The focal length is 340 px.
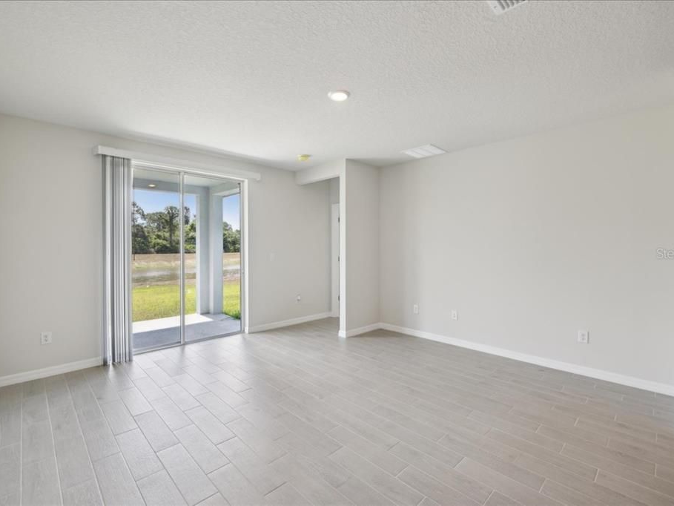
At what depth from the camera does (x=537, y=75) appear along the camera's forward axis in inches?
101

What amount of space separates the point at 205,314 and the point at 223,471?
3.39 m

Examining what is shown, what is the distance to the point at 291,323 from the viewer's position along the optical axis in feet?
19.3

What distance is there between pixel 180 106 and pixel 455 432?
3.57m

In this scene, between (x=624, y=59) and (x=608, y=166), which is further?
(x=608, y=166)

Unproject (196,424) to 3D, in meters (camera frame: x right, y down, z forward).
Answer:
(-1.08, 1.32, 2.63)

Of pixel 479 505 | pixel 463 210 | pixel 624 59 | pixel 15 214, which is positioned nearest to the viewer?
pixel 479 505

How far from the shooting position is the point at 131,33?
204 cm

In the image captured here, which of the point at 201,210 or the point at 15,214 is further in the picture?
the point at 201,210

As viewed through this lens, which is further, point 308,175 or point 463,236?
point 308,175

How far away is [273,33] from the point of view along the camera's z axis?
2.05 metres

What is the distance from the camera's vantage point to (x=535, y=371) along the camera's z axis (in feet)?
12.1

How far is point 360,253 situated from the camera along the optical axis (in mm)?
5313

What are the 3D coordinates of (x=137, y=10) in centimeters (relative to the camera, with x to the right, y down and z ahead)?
(-109, -132, 185)

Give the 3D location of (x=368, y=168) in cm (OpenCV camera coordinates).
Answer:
(51, -135, 545)

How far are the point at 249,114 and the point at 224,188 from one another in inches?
85.4

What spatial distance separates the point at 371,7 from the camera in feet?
6.03

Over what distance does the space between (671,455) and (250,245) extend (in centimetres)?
492

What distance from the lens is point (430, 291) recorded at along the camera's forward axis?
16.3ft

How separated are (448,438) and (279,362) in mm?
2147

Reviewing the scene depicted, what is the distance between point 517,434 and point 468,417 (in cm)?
36

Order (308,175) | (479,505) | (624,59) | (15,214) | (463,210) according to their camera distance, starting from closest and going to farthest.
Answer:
1. (479,505)
2. (624,59)
3. (15,214)
4. (463,210)
5. (308,175)

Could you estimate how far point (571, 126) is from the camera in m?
3.64
